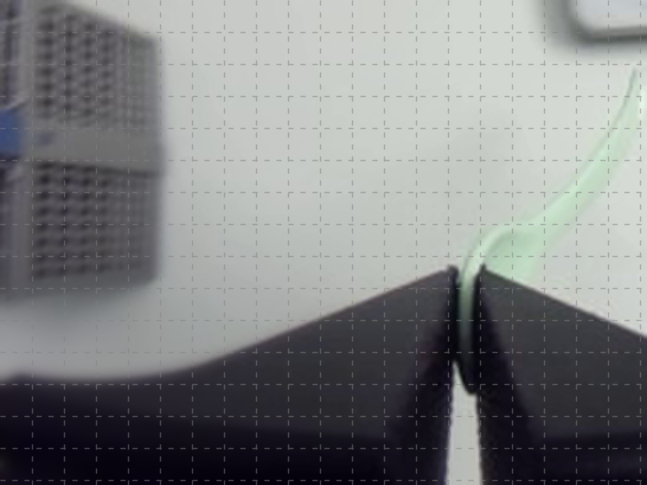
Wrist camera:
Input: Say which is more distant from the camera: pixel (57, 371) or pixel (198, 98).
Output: pixel (57, 371)
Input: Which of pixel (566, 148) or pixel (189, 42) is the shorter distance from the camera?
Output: pixel (566, 148)
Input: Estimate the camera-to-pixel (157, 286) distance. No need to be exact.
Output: 39 centimeters
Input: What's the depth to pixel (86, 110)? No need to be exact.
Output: 32 centimeters
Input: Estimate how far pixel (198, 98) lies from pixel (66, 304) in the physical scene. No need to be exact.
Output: 16 centimeters
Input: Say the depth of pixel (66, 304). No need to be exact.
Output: 42 centimeters
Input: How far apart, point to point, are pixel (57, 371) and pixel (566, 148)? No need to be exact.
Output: 35 centimeters
